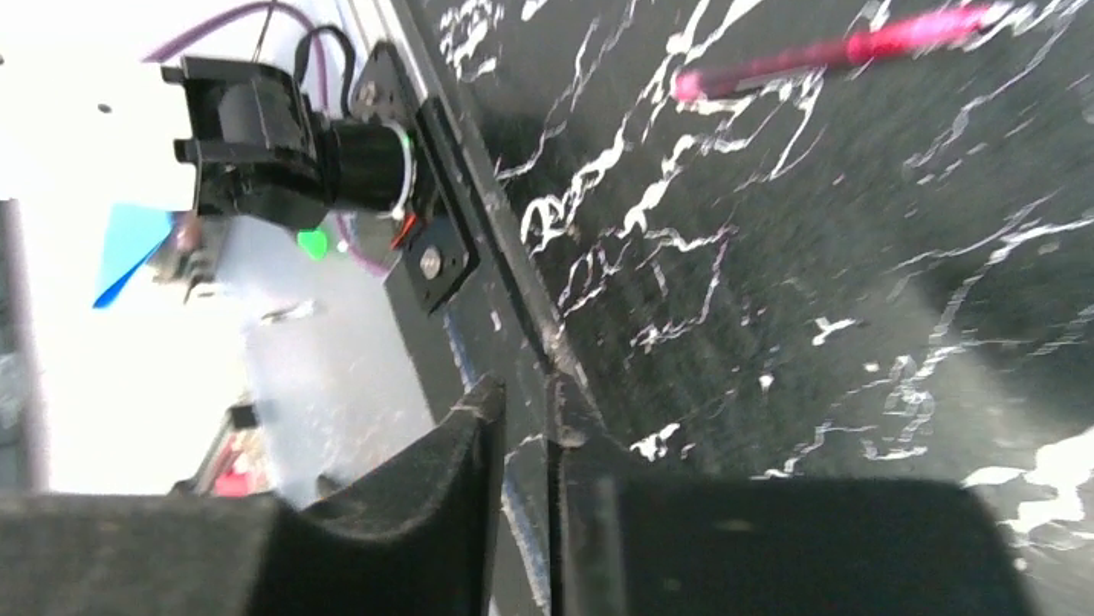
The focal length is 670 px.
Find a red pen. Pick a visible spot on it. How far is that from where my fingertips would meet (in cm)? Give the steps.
Where the fingertips would meet: pixel (522, 386), depth ≈ 14.9 cm
Red pen: pixel (945, 26), depth ≈ 20.4 cm
Forward = object depth − fingertip depth = 20.4 − 14.9 = 5.5 cm
Right of the fingertips ≈ 12.9 cm
Down from the fingertips ≈ -10.5 cm
Distance = √(forward² + right² + down²) = √(5.5² + 12.9² + (-10.5)²) = 17.5 cm
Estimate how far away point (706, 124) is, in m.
0.279
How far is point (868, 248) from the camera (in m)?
0.232
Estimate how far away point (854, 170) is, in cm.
23.4
